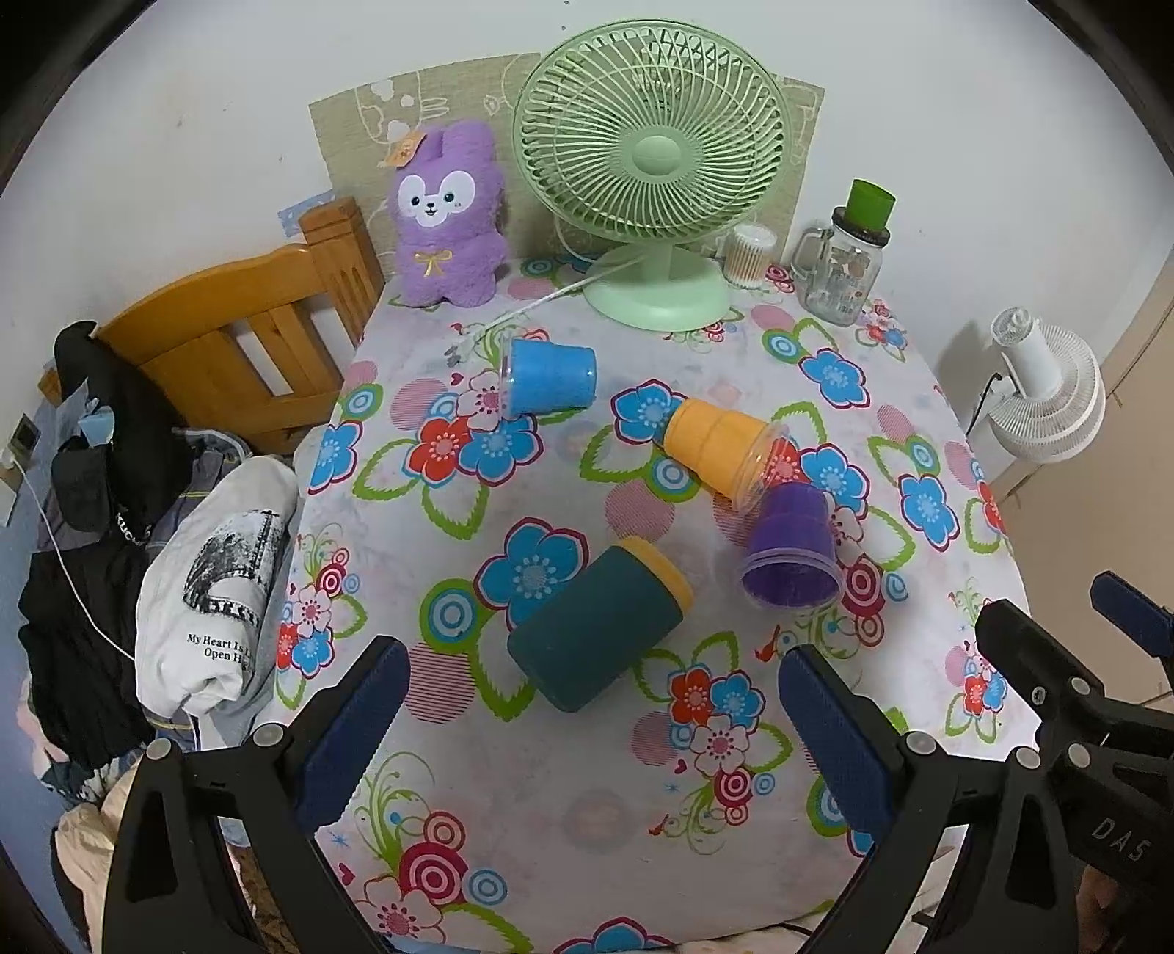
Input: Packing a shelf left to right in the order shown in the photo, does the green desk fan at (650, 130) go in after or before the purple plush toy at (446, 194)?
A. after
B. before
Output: A
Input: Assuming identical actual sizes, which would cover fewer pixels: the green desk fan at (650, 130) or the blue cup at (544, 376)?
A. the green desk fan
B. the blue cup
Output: B
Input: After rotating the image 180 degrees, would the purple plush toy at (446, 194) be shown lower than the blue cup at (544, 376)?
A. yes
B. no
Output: A
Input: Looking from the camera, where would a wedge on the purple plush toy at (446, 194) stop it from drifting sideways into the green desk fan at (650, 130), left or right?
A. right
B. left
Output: A
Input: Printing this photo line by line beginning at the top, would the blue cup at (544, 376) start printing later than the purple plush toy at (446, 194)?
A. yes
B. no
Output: A
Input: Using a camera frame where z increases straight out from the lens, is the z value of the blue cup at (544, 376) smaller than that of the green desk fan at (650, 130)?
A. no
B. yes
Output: A
